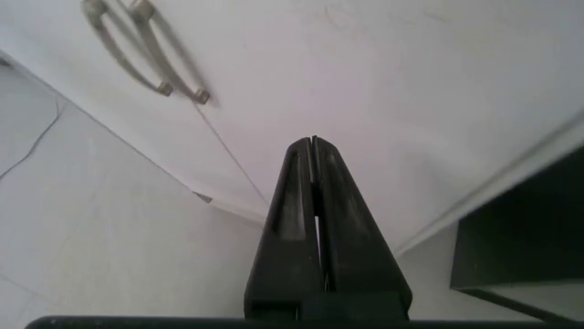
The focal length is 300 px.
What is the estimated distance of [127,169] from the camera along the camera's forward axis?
101.5 cm

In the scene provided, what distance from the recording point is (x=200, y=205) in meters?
0.911

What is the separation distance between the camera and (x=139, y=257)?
0.868 meters

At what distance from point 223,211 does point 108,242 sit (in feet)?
1.202

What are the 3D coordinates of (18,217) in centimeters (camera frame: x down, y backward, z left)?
(18.8, -101.0, 91.6)

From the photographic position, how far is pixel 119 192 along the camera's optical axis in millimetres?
979

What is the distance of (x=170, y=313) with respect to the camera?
2.599ft

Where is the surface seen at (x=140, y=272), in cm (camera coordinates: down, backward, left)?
(31.2, -84.5, 42.3)

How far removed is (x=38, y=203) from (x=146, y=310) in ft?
1.915

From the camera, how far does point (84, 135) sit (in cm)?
111.7

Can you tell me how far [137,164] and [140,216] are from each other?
0.190 meters

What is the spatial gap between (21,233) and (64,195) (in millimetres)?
169

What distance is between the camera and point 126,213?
37.00 inches

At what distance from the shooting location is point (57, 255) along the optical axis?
36.03 inches

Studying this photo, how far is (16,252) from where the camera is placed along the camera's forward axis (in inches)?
37.39

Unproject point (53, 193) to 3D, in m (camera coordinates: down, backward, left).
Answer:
(0.106, -1.028, 0.814)
